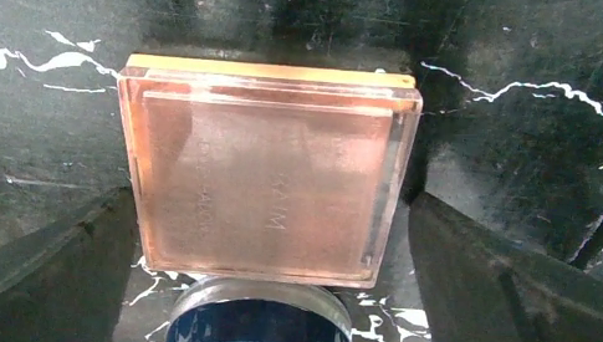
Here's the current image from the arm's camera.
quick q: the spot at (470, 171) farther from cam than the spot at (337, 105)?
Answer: Yep.
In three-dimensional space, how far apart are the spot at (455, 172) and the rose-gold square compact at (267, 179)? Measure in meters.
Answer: 0.050 meters.
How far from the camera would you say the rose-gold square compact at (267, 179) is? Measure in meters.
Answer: 0.135 meters.
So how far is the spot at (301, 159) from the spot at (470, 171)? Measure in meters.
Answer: 0.046 meters.
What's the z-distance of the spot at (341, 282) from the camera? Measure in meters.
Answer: 0.161 meters.
